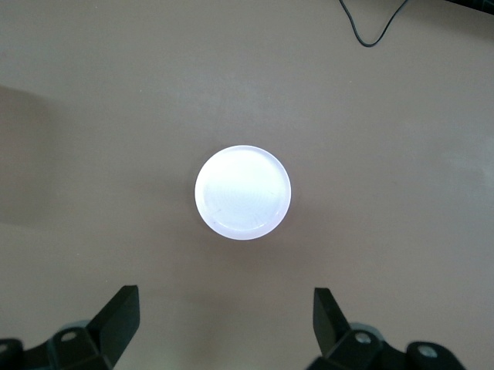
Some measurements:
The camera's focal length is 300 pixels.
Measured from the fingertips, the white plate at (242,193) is 428 millimeters away.
